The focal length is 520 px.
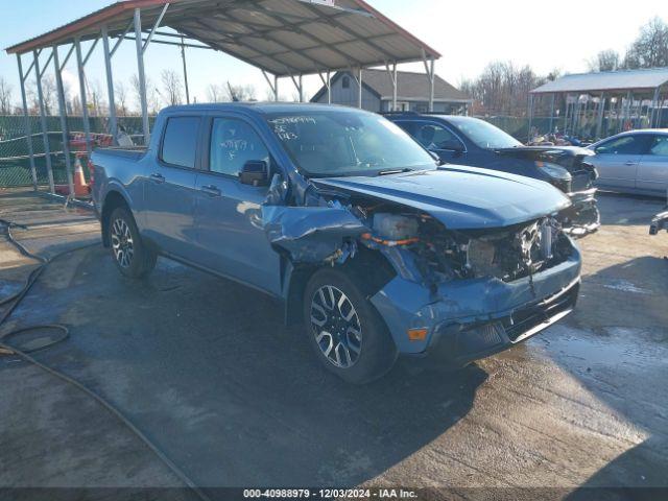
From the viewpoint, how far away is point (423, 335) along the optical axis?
3152 mm

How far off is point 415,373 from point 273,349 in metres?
1.43

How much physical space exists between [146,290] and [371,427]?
3694 millimetres

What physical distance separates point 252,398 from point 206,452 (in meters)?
0.63

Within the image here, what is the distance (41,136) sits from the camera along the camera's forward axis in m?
16.0

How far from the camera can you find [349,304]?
3.57 meters

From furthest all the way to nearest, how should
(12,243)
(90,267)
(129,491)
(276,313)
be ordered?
(12,243), (90,267), (276,313), (129,491)

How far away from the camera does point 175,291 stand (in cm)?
594

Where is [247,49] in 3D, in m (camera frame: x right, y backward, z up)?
(-2.69, -16.19, 6.27)

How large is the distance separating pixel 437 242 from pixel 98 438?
2439mm

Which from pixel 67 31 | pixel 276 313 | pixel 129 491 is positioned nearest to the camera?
pixel 129 491

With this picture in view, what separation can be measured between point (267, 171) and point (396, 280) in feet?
4.85

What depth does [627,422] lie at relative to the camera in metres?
3.30

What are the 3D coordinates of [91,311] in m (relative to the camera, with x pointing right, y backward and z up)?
(-2.51, -5.37, -0.63)

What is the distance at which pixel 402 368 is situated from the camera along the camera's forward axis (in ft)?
13.2

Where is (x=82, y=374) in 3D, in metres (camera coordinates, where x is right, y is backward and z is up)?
(-1.94, -4.01, -0.96)

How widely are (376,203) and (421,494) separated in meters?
1.80

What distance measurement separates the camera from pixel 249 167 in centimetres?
400

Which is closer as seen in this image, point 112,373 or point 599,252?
point 112,373

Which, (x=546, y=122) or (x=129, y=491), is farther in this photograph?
(x=546, y=122)

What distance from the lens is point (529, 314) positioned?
3.52 meters

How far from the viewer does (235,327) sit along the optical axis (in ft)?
16.1

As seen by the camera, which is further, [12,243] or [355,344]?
[12,243]
